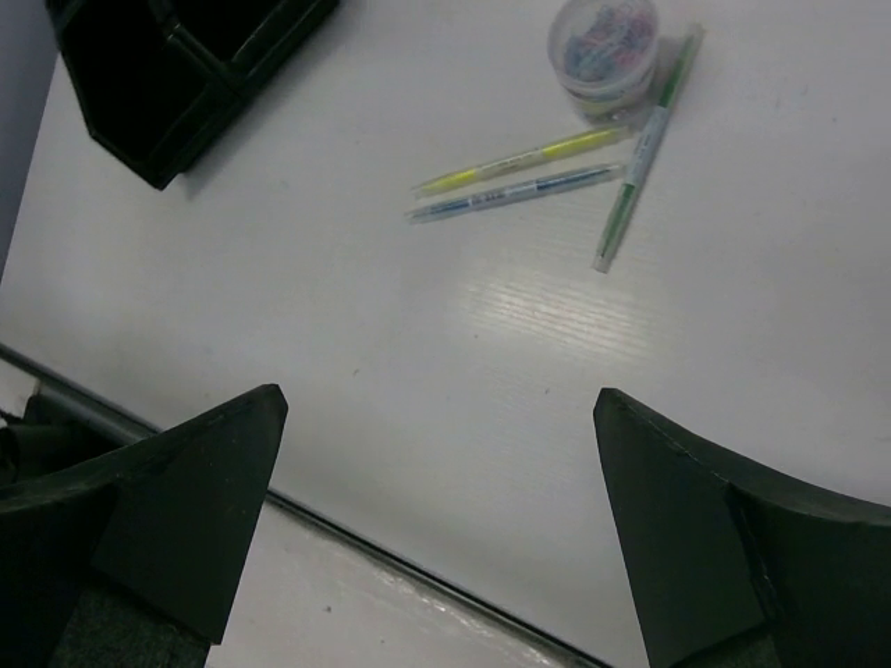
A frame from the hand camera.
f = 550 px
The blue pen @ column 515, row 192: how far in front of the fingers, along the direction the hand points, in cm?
21.7 cm more.
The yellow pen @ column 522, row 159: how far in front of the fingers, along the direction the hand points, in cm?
23.5 cm more.
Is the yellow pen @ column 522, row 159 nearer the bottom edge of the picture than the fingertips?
Nope.
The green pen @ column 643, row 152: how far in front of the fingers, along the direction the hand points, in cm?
20.6 cm more.
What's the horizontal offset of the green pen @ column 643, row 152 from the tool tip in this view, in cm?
11.4 cm to the right, more or less.
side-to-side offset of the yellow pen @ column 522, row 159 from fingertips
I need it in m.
About 0.047 m to the right.
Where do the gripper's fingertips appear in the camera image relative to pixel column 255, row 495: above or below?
The gripper's fingertips appear above pixel column 255, row 495 in the camera image.
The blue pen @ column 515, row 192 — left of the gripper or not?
nope
